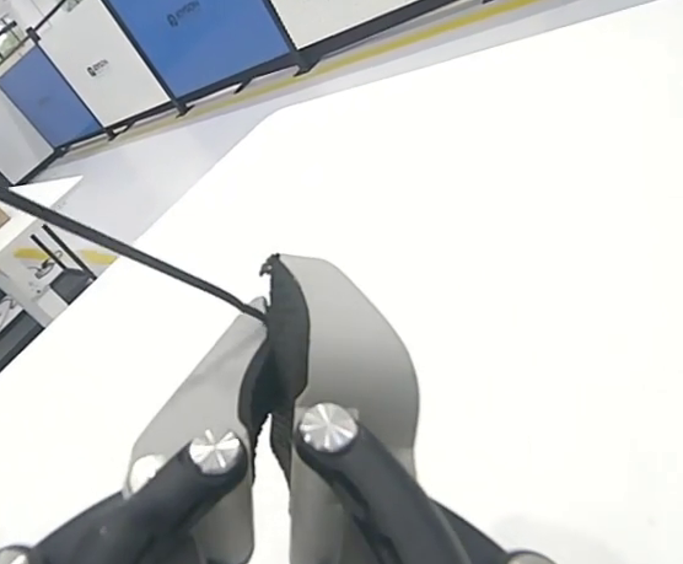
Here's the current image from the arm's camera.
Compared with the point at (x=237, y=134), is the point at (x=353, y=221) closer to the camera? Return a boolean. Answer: true
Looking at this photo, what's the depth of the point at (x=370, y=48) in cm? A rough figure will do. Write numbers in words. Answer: two hundred seventy-four centimetres
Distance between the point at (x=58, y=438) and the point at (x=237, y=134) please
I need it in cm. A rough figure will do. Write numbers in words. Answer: two hundred sixty-four centimetres
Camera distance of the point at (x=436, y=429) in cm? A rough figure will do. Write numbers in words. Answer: twenty-four centimetres
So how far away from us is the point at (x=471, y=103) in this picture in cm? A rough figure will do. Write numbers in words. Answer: forty-four centimetres
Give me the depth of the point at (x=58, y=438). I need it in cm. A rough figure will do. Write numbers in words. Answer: thirty-seven centimetres
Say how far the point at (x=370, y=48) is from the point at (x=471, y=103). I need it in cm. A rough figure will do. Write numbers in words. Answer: two hundred fifty centimetres
